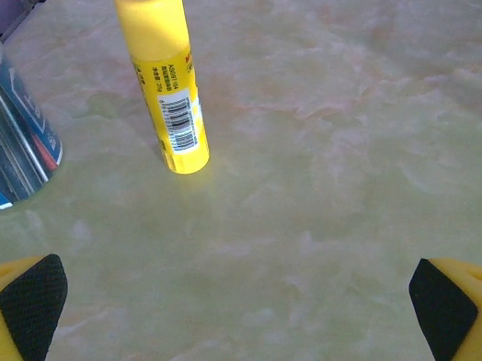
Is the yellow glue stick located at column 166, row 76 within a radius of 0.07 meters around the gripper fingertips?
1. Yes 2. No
2.
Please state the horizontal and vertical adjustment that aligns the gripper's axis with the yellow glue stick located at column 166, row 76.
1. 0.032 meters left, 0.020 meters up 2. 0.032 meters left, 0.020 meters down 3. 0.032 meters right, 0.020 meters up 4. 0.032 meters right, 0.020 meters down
1.
